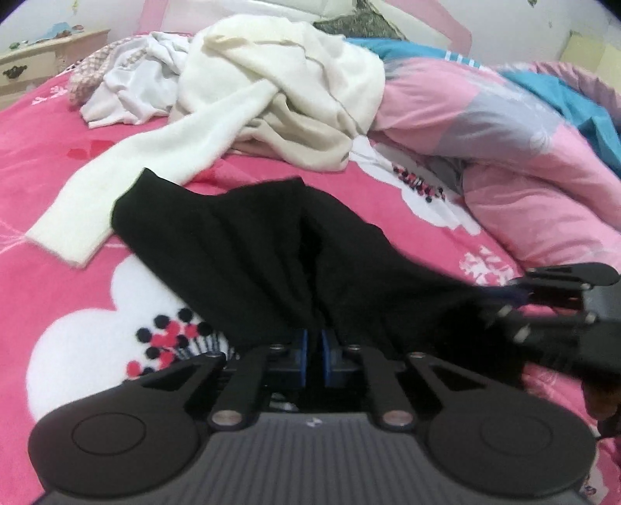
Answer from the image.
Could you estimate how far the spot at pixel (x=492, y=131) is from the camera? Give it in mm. 337 mm
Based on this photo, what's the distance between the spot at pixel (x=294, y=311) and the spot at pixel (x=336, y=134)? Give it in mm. 295 mm
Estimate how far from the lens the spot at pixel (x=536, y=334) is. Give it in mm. 123 mm
